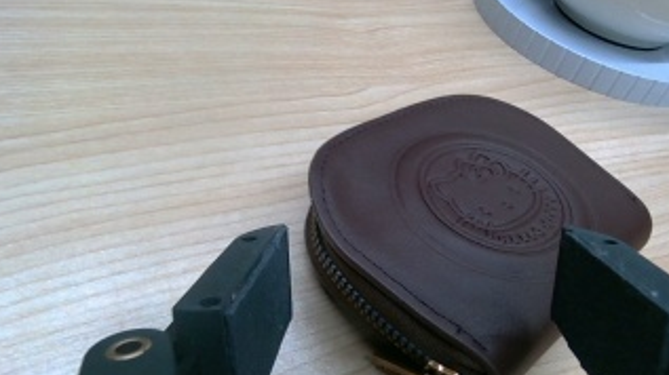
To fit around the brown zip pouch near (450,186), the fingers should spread 8.2 cm.
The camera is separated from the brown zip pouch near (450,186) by 14.0 cm.
